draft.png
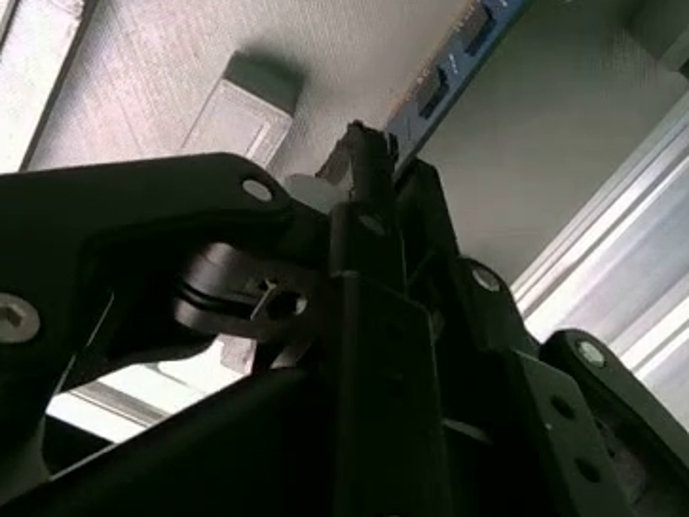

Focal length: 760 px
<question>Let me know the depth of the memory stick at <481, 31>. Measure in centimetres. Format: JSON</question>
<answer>{"estimate_cm": 14.6}</answer>
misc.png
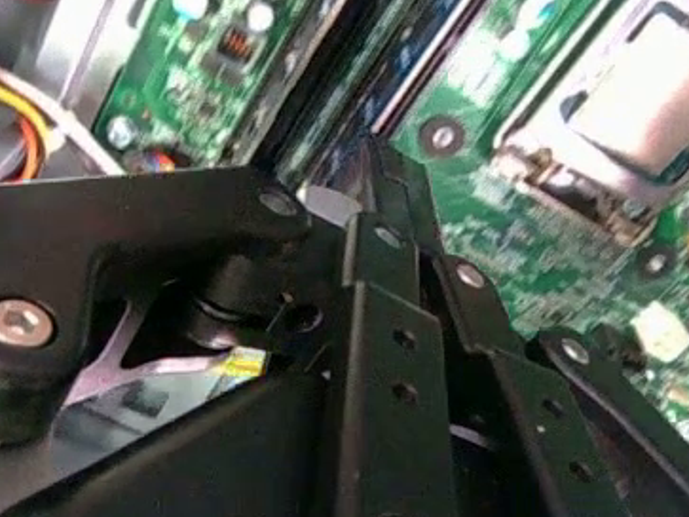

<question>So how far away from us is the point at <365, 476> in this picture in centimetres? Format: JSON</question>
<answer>{"estimate_cm": 7.1}</answer>
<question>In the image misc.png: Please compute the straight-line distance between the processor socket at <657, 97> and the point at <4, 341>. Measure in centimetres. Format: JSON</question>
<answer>{"estimate_cm": 16.6}</answer>
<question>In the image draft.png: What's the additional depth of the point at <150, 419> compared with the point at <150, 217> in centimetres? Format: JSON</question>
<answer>{"estimate_cm": 13.8}</answer>
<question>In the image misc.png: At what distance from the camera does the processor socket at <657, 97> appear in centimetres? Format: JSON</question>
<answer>{"estimate_cm": 18.6}</answer>
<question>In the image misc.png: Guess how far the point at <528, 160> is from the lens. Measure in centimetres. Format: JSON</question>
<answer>{"estimate_cm": 19.9}</answer>
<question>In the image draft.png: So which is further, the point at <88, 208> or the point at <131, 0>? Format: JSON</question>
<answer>{"estimate": "point at <131, 0>"}</answer>
